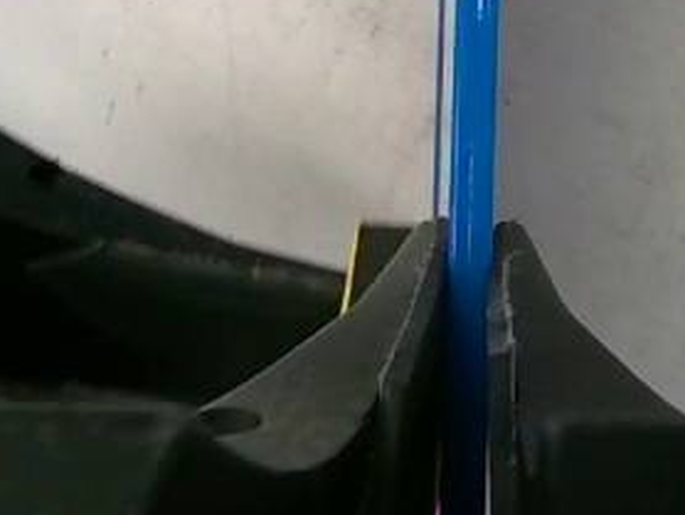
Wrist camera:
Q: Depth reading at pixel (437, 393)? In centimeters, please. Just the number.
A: 11.6
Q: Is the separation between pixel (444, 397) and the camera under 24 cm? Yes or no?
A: yes
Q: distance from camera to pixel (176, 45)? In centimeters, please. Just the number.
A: 43.8
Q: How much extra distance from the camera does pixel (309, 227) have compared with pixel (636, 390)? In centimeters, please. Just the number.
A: 29.4
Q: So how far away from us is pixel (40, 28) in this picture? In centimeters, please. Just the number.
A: 51.6
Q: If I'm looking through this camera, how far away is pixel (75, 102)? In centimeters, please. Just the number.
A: 49.3
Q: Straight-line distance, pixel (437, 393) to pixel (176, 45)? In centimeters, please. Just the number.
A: 35.1
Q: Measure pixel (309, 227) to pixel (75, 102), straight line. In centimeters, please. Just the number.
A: 17.5
